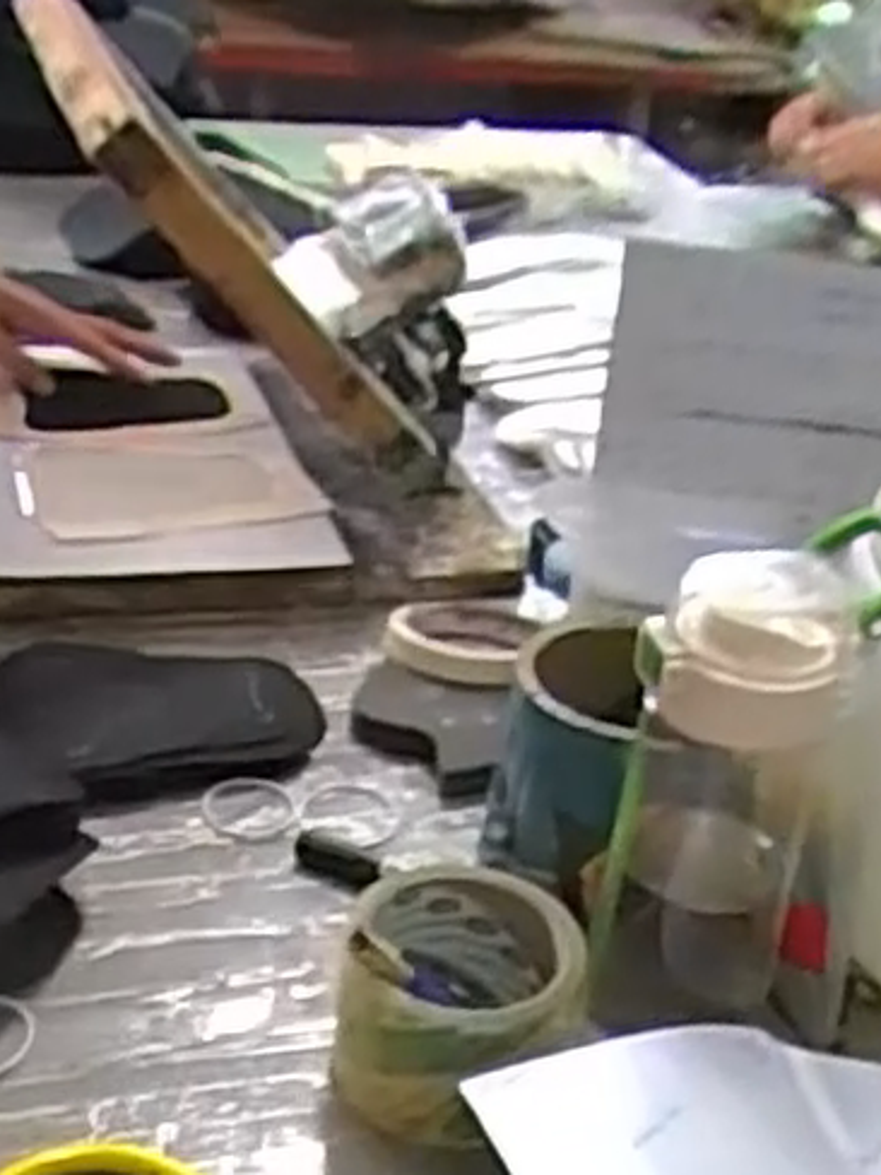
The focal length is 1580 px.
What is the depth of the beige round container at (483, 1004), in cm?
61.2
